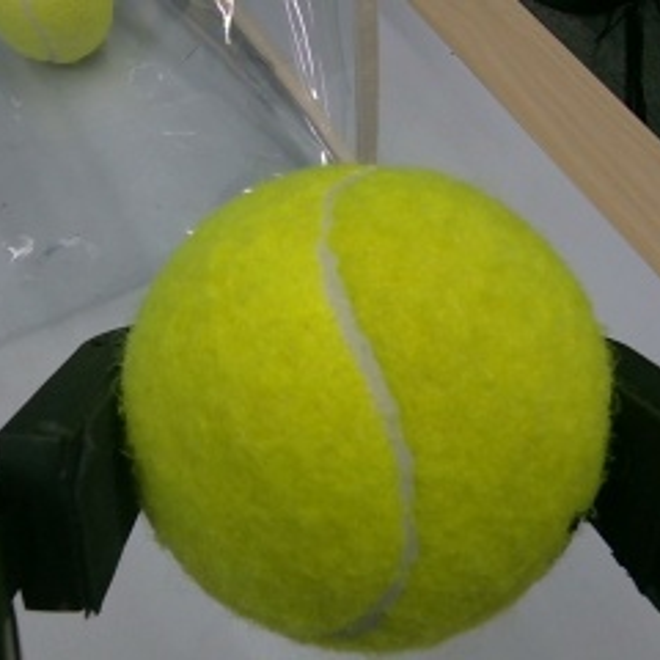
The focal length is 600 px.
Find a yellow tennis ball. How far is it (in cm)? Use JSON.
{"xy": [367, 372], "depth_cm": 6.3}
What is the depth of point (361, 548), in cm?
6.4
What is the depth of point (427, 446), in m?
0.063
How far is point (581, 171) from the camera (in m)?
0.359
